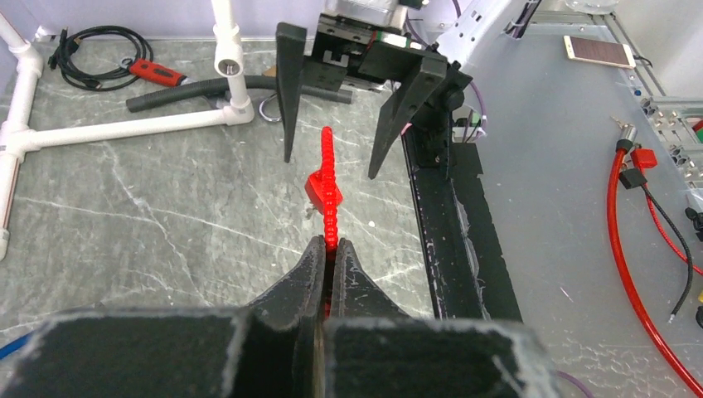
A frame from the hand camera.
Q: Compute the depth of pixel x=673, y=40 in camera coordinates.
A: Approx. 0.816 meters
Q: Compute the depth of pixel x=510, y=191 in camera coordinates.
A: Approx. 0.607 meters
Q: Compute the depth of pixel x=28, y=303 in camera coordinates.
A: Approx. 0.475 meters
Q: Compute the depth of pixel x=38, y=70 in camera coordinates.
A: Approx. 0.641 meters
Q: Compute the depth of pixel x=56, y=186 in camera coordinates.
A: Approx. 0.555 meters
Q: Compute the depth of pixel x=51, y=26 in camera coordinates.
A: Approx. 0.711 meters
